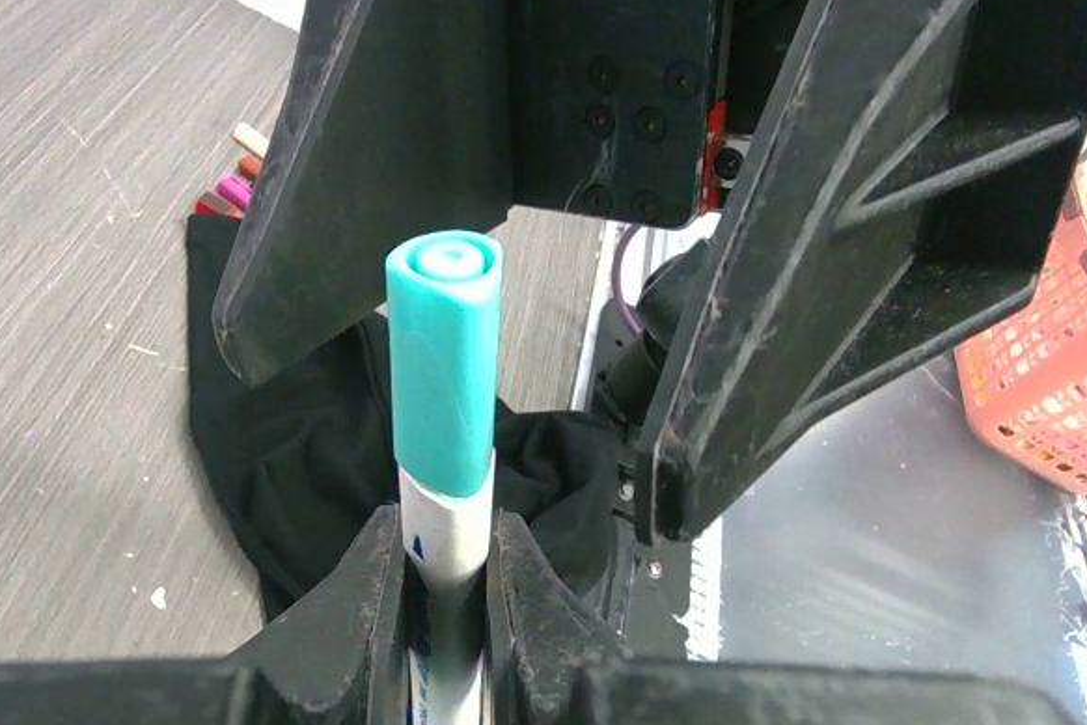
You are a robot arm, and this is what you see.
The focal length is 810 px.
How wide is the teal cap located at column 442, row 267, for grasping purposes? A rough figure will do.
1 cm.
Estimate the camera's range to the black cloth located at column 289, row 435.
A: 95 cm
B: 46 cm
B
